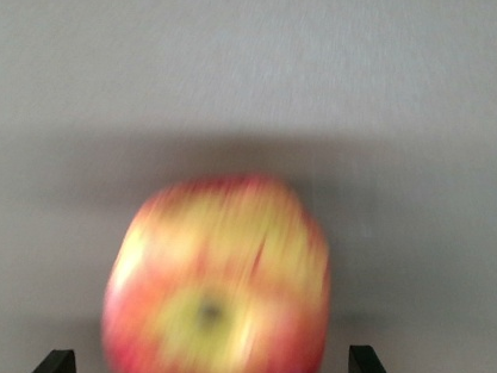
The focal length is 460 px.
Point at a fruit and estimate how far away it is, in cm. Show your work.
Position in the image: (213, 296)
Edges: (104, 296), (329, 296)
Size in the image = 329 - 104 = 225 px
Physical size ≈ 6.3 cm
Depth = focal length · physical size / size in the image = 460 · 6.3 / 225 = 12.9 cm
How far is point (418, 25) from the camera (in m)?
0.165
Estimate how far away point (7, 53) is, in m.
0.173
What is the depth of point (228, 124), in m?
0.173
